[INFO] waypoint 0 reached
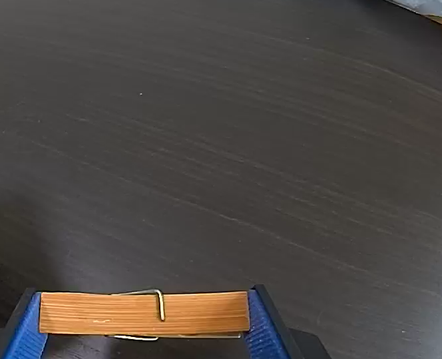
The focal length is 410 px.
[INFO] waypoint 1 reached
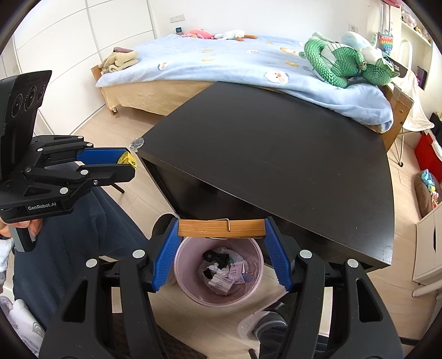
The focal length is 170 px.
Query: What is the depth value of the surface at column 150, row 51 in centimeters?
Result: 102.4 cm.
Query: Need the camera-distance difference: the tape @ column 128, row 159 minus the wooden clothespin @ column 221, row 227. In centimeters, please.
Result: 3.6 cm.
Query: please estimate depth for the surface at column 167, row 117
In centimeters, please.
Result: 42.0 cm.
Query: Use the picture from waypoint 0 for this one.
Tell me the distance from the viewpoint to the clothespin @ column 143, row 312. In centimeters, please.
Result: 10.9 cm.
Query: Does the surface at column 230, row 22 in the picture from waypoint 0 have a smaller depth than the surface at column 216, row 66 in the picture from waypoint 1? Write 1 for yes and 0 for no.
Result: 1
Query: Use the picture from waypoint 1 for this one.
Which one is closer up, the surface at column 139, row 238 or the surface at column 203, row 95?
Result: The surface at column 139, row 238.
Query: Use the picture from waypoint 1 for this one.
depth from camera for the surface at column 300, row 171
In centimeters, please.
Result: 27.7 cm.
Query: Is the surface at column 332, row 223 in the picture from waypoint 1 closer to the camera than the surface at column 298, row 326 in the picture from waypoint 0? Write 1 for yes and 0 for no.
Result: 0
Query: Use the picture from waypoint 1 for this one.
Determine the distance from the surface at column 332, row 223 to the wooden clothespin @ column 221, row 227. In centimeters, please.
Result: 20.0 cm.
